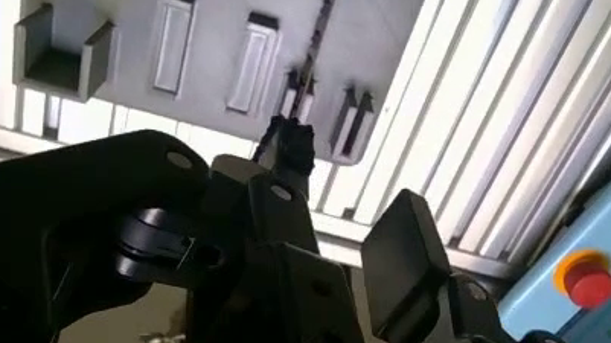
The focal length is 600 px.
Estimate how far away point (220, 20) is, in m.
0.33
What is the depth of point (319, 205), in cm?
40.9
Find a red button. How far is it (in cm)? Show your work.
Location: (590, 285)
Endpoints: (575, 263), (602, 304)
Size in pixels = √((602 - 575)² + (304 - 263)²) = 49 px
Real size ≈ 3.1 cm
Distance from the camera = focal length · real size / size in pixels = 600 · 3.1 / 49 = 38.0 cm
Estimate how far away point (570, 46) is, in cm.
35.2
